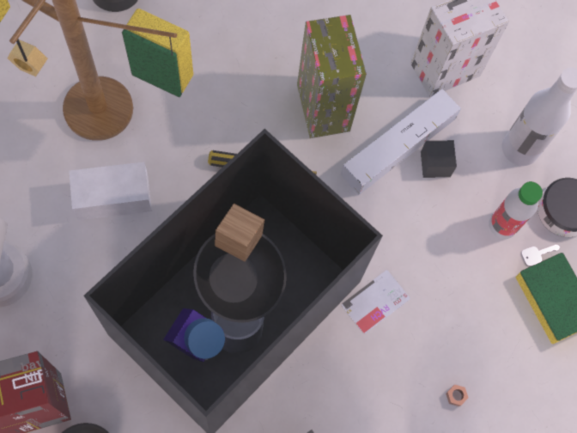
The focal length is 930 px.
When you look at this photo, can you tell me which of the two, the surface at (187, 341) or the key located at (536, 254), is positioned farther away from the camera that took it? The key located at (536, 254) sits farther back.
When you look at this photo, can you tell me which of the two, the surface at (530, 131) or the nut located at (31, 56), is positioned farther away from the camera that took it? The surface at (530, 131) sits farther back.
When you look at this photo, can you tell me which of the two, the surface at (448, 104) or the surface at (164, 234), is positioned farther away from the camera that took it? The surface at (448, 104) sits farther back.
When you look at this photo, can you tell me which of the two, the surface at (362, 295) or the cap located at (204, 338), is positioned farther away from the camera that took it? The surface at (362, 295) sits farther back.
